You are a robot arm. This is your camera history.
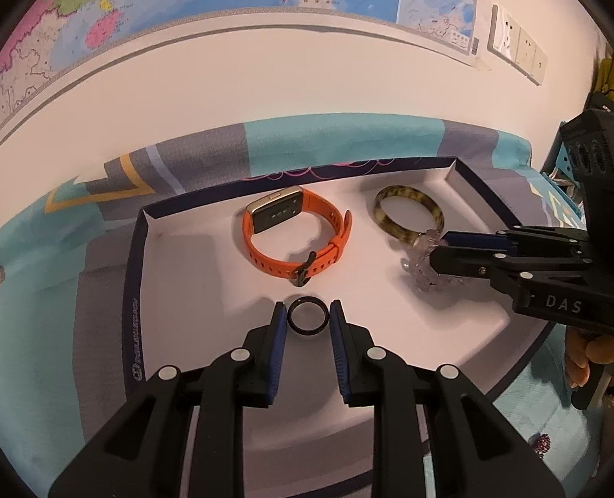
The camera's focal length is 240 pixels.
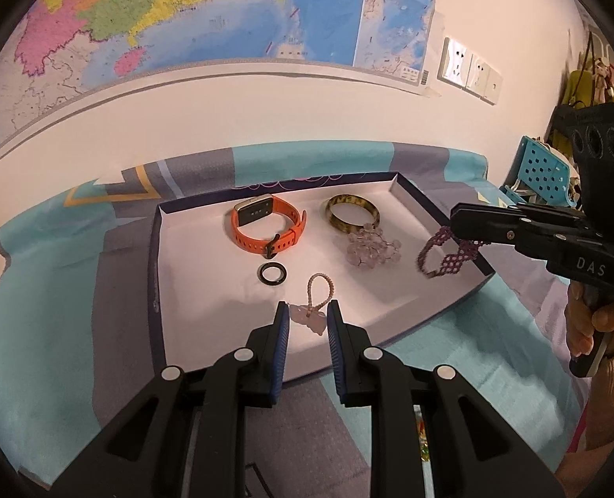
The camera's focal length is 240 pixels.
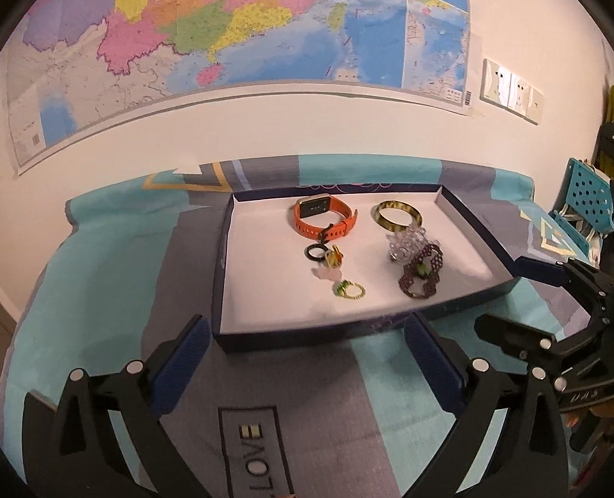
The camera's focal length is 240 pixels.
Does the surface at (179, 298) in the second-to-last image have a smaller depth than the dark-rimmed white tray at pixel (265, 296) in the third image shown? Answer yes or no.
yes
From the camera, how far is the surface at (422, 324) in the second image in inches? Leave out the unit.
6.3
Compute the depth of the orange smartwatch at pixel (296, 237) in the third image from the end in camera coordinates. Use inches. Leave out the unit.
6.6
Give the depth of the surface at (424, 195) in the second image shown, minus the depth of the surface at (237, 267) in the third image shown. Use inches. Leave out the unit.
1.8
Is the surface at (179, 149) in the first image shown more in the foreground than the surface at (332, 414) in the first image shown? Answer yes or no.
no
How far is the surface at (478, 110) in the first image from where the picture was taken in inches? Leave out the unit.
10.4
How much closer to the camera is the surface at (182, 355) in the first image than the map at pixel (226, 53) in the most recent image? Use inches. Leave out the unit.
4.4
